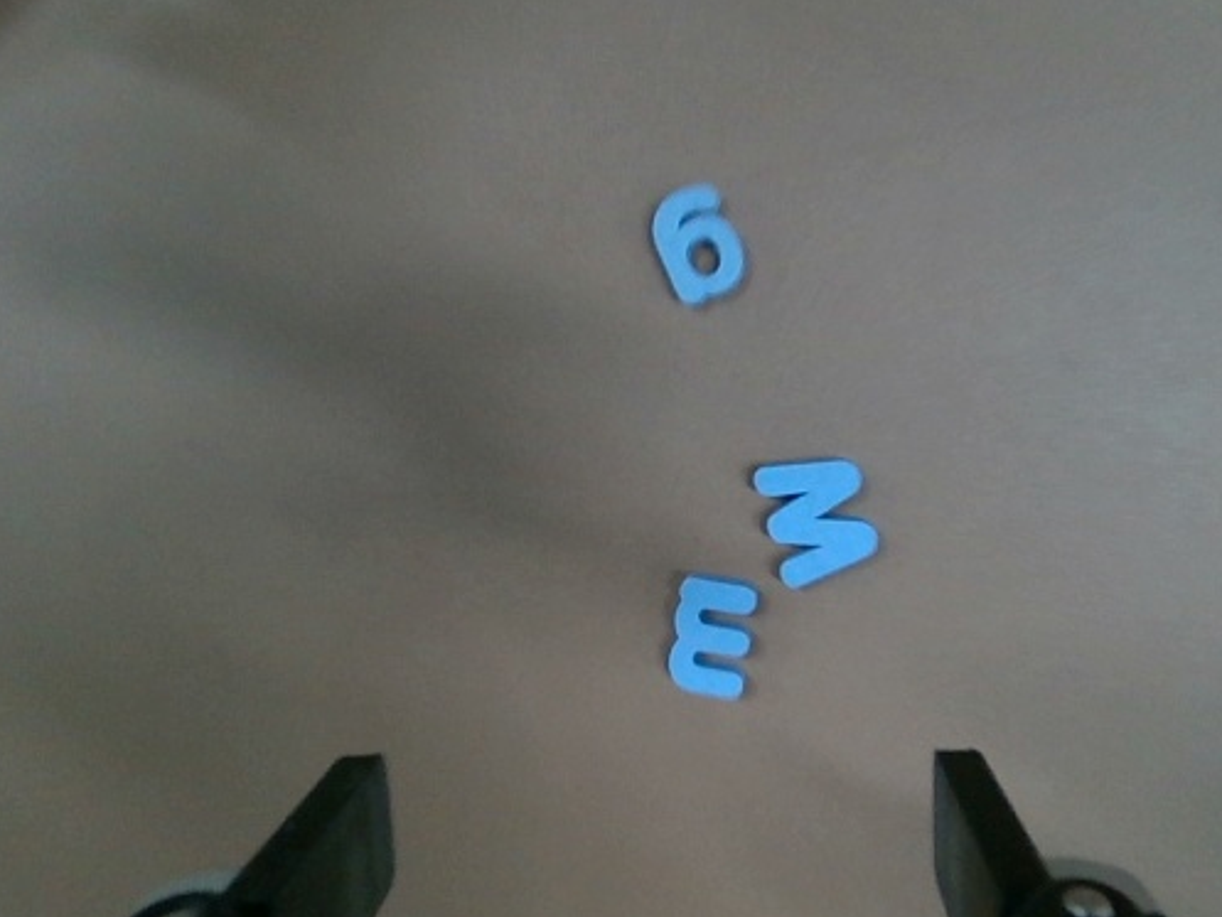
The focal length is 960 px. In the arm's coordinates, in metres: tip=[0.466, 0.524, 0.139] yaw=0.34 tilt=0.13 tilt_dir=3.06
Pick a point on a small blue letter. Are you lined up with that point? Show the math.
Small blue letter: pixel (689, 222)
Going straight down, the gripper lands at: (738, 587)
Gap right in the picture ≈ -0.012 m
Gap up in the picture ≈ 0.113 m
Picture right, in the arm's axes = (cos(yaw), sin(yaw)) = (cos(0.34), sin(0.34)) = (0.943, 0.333)
Picture up, in the arm's axes = (-sin(yaw), cos(yaw)) = (-0.333, 0.943)
Move = gap right * picture right + gap up * picture up = -0.012 * (0.943, 0.333) + 0.113 * (-0.333, 0.943) = (-0.049, 0.103) m
Target = tip + move = (0.466, 0.524) + (-0.049, 0.103) = (0.417, 0.627) m
Distance to move = sqrt((-0.049)^2 + 0.103^2) = 0.114 m
Lined up (within 0.02 m)? 0.114 >= 0.02, so no
